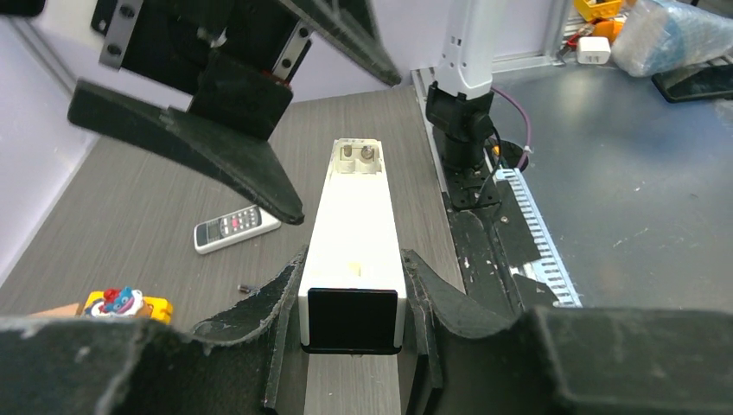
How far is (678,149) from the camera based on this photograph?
0.574 metres

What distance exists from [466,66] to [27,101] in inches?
31.83

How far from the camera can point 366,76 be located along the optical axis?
2.649 feet

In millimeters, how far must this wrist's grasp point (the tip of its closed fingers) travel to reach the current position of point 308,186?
500

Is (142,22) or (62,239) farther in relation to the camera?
(62,239)

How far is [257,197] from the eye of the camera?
0.177 m

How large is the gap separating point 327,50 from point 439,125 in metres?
0.366

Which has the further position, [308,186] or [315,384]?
[308,186]

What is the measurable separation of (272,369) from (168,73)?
0.604ft

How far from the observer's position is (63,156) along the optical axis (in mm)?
768

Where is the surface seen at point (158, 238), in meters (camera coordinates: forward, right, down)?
(0.605, -0.339, 0.049)

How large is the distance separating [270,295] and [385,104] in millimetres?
712

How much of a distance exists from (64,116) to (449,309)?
3.234 feet

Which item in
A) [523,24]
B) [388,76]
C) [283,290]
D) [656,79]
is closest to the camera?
[283,290]

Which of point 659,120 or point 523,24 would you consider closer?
point 659,120

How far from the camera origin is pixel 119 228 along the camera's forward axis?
2.073 ft

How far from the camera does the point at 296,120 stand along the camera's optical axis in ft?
2.520

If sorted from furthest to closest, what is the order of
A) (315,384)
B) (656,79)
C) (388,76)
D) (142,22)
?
1. (656,79)
2. (315,384)
3. (142,22)
4. (388,76)

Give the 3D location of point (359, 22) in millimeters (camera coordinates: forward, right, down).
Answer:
(178, -3, -89)

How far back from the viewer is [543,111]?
679mm

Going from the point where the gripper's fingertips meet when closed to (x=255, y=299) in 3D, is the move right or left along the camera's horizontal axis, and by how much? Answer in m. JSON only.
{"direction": "left", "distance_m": 0.024}

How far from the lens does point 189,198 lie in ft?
2.156

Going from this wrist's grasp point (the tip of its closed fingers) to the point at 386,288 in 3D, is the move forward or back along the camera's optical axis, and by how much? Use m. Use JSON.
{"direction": "back", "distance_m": 0.050}

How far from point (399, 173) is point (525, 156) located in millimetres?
205

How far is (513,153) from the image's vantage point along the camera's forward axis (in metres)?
0.616

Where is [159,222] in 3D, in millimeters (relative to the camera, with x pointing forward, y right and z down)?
(629, -351, 24)

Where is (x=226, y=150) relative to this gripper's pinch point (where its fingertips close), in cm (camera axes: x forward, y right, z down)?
(4.3, -6.9, -4.8)
